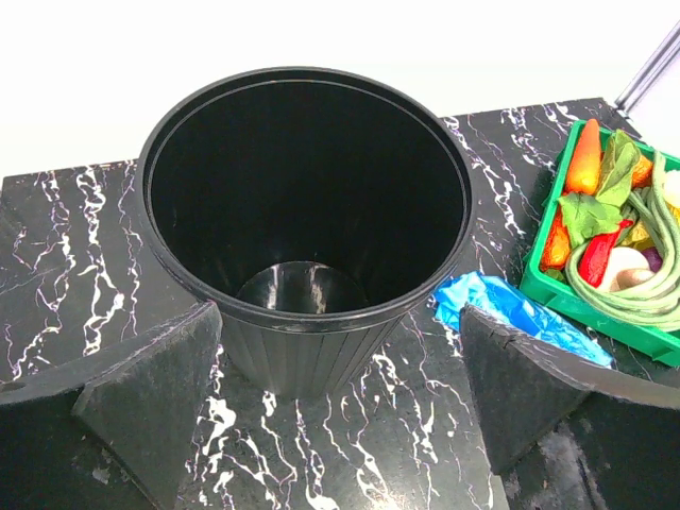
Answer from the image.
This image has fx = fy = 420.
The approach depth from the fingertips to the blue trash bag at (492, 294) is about 0.232 m.
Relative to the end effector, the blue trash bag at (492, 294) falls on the right.
